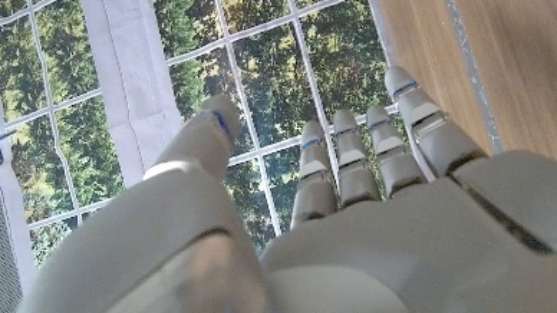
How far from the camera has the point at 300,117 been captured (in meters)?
0.569

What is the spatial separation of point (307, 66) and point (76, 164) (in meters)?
0.502

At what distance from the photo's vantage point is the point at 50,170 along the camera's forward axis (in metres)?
0.728

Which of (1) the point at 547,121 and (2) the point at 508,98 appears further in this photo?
(2) the point at 508,98

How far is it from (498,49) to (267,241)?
48.6 cm

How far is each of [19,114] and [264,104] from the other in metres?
0.533

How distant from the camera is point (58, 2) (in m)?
0.706

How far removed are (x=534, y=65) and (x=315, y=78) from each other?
16.18 inches

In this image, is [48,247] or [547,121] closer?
[547,121]

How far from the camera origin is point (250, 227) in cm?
61.5

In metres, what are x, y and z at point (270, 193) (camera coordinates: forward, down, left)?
(0.597, 0.059, 0.010)

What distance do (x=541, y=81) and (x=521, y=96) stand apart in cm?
2.5

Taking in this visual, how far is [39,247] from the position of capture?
746 mm

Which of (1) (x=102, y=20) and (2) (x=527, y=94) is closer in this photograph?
(2) (x=527, y=94)

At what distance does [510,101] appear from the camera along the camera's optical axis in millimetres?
197

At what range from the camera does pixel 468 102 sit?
266 mm

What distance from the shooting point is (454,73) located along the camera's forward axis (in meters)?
0.278

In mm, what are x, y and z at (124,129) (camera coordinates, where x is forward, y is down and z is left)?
(675, -51, 296)

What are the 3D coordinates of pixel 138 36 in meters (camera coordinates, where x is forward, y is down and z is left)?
(0.656, -0.219, 0.269)

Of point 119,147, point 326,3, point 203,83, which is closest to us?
point 326,3

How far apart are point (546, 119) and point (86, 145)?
75.4 cm

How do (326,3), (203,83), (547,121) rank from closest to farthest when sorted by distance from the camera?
(547,121)
(326,3)
(203,83)

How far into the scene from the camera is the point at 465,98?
270 millimetres
